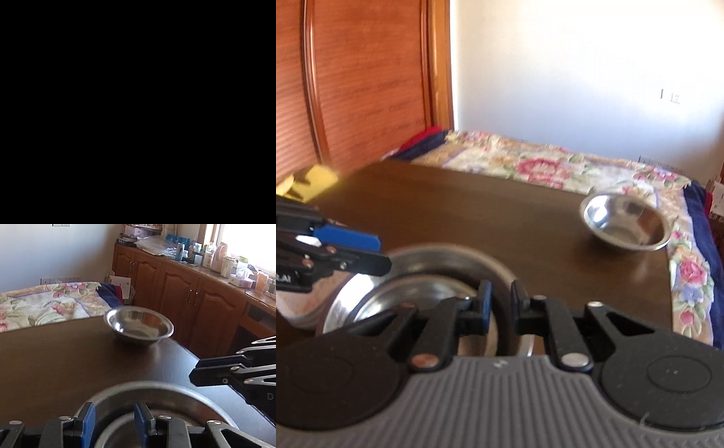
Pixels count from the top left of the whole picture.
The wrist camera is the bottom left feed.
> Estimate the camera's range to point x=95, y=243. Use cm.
212.6 cm
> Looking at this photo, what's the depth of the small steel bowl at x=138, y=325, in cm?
47.7 cm
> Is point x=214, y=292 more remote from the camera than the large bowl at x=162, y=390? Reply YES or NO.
YES
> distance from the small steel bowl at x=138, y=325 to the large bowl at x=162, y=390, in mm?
273 mm
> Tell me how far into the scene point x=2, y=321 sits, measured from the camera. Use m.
0.932 m
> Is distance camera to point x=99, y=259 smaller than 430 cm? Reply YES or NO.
YES
